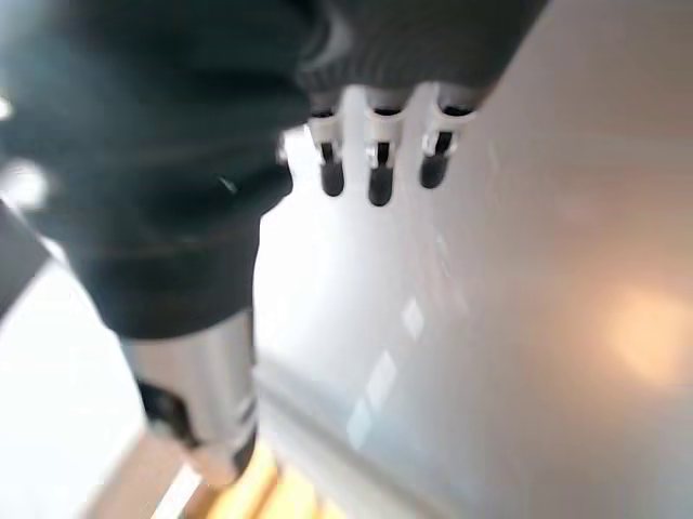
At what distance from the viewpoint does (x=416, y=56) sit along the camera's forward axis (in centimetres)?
6.9

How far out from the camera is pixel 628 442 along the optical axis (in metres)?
0.335

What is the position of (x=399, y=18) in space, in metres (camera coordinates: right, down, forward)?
(0.012, -0.045, 0.060)

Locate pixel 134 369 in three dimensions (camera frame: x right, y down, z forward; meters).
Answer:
(-0.044, 0.021, 0.076)

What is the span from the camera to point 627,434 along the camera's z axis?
336 millimetres

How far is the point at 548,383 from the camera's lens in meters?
0.379

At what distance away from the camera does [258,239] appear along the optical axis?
0.074 m

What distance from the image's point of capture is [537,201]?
42.7 cm

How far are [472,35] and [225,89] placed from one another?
1.96 inches

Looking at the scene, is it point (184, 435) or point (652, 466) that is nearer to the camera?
point (184, 435)

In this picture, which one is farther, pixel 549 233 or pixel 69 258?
pixel 549 233

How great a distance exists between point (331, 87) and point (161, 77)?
3.7 cm

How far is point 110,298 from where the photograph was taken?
6.4cm

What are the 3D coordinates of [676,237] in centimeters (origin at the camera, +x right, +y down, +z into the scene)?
(35.6, -4.0, 34.9)

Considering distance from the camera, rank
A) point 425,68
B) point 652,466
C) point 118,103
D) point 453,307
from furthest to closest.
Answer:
1. point 453,307
2. point 652,466
3. point 425,68
4. point 118,103

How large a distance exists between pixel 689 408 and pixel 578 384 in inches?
3.52

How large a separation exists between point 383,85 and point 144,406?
0.094 metres

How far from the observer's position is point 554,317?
1.275 feet

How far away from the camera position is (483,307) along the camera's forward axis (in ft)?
1.417

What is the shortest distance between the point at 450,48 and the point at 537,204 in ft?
1.409

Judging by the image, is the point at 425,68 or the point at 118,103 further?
the point at 425,68

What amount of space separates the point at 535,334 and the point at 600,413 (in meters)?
0.095

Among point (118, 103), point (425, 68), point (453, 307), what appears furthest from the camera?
point (453, 307)
